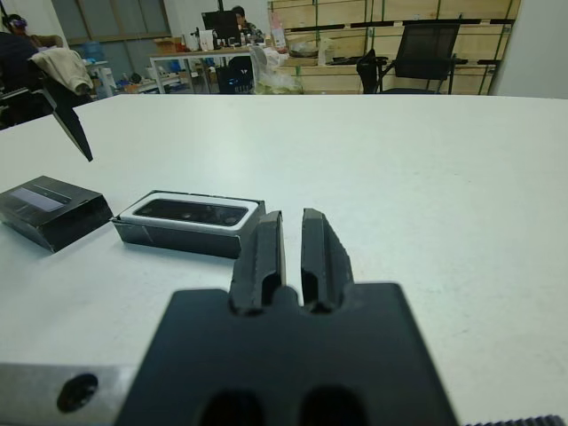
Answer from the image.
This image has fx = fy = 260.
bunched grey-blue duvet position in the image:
not found
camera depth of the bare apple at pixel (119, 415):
not in the image
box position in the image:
(187, 223)
